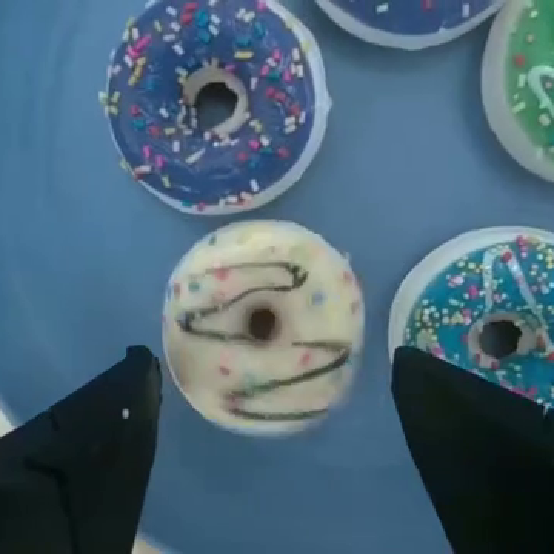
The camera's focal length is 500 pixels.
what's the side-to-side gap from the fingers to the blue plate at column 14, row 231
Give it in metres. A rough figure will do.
left 0.06m
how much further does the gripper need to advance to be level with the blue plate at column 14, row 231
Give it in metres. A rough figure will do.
~0.02m
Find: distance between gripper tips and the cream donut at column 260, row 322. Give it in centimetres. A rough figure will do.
~1cm
